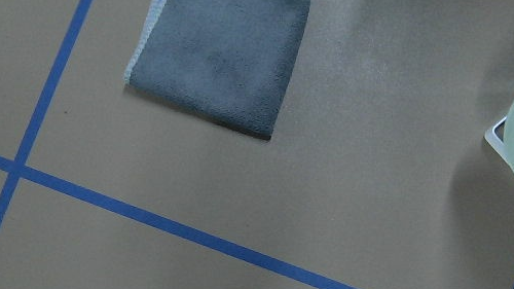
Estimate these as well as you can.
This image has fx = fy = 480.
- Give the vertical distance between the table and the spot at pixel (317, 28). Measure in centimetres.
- Approx. 0.0 cm.
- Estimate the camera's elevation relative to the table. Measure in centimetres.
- Approx. 36.7 cm.
